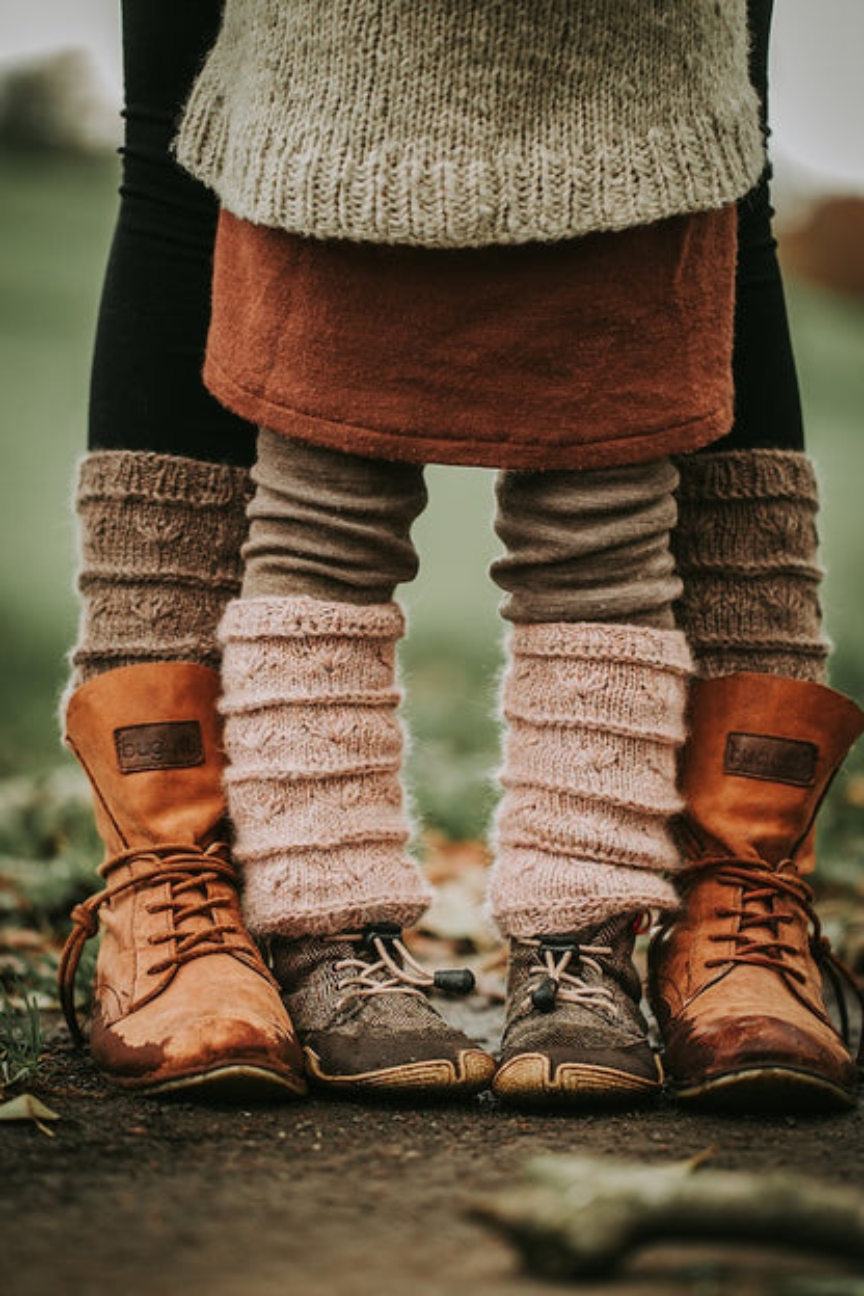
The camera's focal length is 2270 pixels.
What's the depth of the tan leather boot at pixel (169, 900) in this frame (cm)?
Roughly 115.2 cm
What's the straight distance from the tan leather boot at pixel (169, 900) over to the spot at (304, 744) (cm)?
Roughly 10.6 cm
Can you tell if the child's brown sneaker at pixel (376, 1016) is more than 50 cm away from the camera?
Yes
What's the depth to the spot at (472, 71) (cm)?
Roughly 106.2 cm
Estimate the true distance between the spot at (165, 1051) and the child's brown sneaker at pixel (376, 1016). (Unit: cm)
Roughly 10.7 cm
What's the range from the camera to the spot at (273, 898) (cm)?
Roughly 113.7 cm
